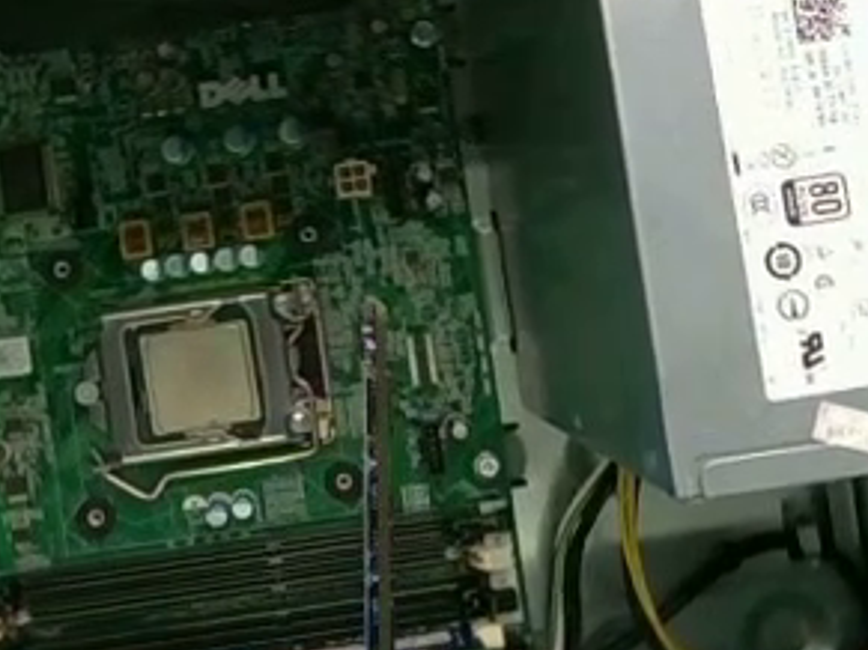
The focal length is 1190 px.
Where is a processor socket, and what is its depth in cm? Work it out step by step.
Pixel: (213, 383)
Edge pixels: (107, 409), (327, 371)
Apparent size = sqrt((327 - 107)^2 + (409 - 371)^2) = 223 px
Real size: about 6.6 cm
Depth = focal length * real size / apparent size = 1190 * 6.6 / 223 = 35.2 cm
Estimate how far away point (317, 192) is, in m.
0.359
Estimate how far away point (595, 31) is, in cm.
22.8
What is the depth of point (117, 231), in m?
0.358
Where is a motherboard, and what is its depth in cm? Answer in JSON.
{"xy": [22, 314], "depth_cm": 35.7}
